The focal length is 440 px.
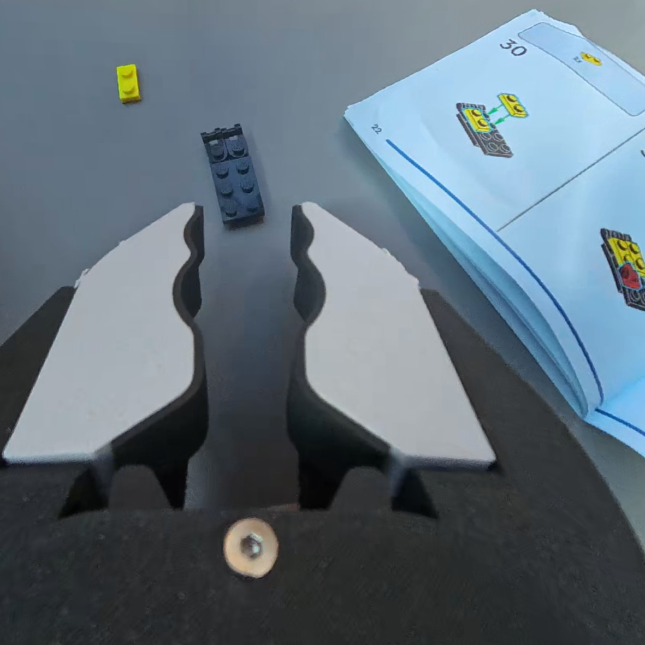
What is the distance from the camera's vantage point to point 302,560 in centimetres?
5.4

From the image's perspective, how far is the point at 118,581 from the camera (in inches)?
1.94

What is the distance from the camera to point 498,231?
15.2 cm

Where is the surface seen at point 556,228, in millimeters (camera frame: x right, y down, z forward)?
(74, -33, 156)

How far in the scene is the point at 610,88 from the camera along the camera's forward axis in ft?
0.56

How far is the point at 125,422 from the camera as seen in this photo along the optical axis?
6.6cm

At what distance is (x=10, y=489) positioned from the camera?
0.06 meters

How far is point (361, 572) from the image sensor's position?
55 mm

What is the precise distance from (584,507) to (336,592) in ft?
0.12

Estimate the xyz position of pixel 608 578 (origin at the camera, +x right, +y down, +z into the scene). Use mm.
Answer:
(31, 28, 64)

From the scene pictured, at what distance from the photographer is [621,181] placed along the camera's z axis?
0.16 meters

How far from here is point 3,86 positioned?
0.496ft

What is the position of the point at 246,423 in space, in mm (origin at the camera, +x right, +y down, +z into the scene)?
(-27, 31, 152)
